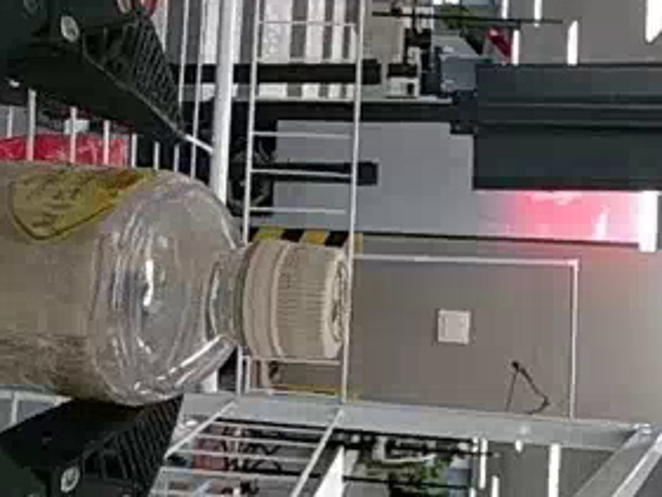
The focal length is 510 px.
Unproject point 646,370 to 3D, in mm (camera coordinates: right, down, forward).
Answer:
(1170, 455, 1782)

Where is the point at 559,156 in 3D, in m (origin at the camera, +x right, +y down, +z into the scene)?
(0.592, -0.238, 1.271)

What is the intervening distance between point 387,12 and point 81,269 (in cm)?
718.1

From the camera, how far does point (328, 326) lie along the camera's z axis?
4.86 inches

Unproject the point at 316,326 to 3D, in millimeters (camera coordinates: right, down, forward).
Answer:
(-3, 18, 120)

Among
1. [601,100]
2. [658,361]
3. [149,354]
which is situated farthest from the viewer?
[658,361]

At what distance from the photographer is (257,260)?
12.7cm

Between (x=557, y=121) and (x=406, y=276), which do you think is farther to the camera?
(x=406, y=276)

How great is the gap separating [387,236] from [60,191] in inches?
75.55

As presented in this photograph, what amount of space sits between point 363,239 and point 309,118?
80.4 cm

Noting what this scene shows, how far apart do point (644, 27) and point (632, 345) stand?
3012 millimetres

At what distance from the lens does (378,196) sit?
204.6 cm

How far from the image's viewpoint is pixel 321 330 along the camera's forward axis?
0.396 ft

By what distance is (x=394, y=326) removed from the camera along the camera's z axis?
195.8cm

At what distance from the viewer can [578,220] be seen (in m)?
1.940

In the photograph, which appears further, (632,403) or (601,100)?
(632,403)

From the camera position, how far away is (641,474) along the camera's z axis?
266mm

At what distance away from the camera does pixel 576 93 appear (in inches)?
49.77

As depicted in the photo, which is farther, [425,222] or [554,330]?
[425,222]

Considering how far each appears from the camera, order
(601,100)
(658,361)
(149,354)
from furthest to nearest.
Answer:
(658,361), (601,100), (149,354)

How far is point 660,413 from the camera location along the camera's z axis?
5.784ft

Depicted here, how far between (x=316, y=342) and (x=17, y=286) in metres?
0.067

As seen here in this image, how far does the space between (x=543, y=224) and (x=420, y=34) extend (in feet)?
22.464
